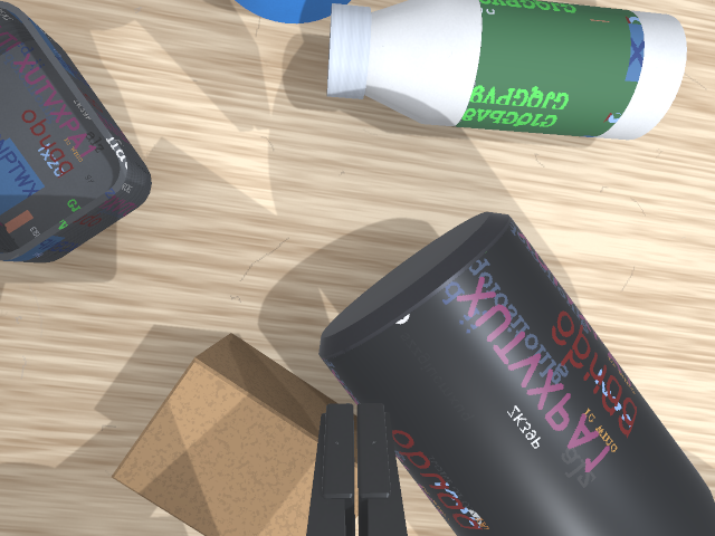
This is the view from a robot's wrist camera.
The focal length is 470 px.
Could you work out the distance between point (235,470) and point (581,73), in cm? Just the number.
16.1
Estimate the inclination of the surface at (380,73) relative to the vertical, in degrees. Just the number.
40
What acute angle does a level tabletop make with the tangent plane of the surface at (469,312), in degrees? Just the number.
5
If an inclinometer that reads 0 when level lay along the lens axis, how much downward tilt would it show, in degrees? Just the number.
84
